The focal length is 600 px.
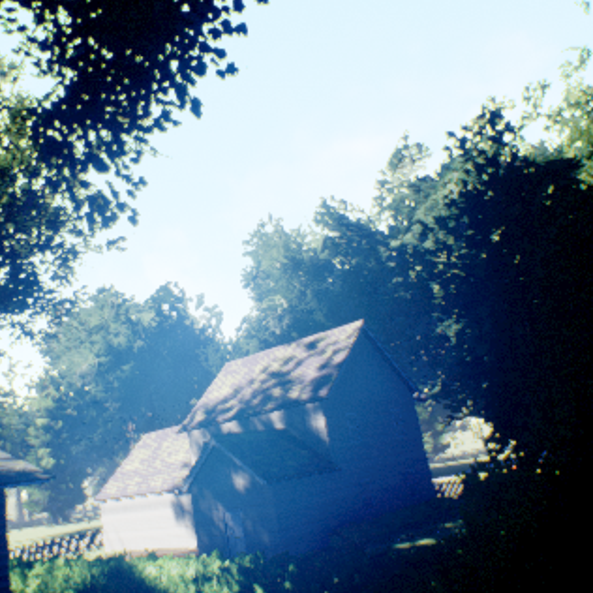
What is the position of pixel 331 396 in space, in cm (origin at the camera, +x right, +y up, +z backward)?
(176, -531, -3229)

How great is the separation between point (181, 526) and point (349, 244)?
47.6m

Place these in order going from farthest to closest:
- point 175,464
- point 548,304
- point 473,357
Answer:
point 175,464 → point 473,357 → point 548,304

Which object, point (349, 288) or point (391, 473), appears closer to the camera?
point (391, 473)

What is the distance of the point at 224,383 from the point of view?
3952cm

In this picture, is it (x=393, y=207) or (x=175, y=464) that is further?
(x=393, y=207)

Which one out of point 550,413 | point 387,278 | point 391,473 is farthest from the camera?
point 387,278

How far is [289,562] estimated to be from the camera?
1426 cm

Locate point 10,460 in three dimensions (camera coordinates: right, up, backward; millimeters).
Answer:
(-7326, -4217, -14623)

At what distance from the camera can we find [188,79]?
34.3ft

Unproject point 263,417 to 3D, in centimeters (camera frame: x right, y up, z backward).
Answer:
(-188, -674, -3350)

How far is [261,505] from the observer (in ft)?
87.6

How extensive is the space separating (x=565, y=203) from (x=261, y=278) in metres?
69.9

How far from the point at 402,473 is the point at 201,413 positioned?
40.8 ft

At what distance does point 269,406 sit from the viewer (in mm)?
33226

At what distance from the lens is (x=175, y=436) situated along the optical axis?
143 feet

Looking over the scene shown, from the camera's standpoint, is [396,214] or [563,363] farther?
[396,214]

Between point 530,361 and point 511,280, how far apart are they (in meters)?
1.39

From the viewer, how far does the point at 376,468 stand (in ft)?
110

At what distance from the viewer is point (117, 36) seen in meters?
11.3

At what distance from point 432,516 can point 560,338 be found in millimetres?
27189

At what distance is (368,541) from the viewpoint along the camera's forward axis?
28.0 meters

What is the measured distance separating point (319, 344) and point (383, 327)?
43616 mm
